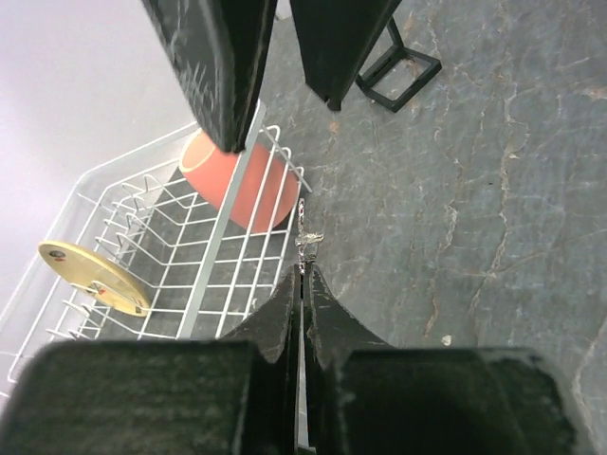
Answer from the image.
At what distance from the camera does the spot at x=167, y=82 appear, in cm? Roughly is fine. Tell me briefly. The range from the camera to the spot at x=167, y=82 is 67 centimetres.
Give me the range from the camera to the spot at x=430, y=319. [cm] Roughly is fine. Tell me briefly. From the viewpoint of this photo, the spot at x=430, y=319 is 28 centimetres away.
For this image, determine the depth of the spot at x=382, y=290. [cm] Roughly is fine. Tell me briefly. The camera is separated from the spot at x=382, y=290 by 31 centimetres.
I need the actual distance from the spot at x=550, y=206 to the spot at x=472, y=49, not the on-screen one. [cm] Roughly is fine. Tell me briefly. A string stretched from the spot at x=550, y=206 to the spot at x=472, y=49 would measure 21 centimetres.
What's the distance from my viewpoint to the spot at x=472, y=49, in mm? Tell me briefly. The depth of the spot at x=472, y=49 is 382 millimetres.
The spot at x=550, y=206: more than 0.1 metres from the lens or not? Yes
